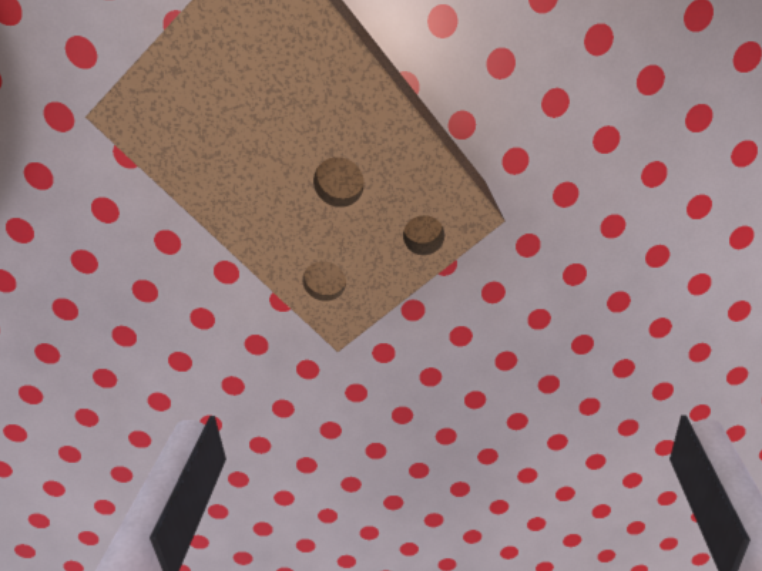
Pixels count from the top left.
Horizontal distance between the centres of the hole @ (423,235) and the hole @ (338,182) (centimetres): 3
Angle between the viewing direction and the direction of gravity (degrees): 24
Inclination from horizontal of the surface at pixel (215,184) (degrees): 0
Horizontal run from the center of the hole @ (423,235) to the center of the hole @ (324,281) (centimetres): 3
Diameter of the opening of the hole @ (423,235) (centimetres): 1
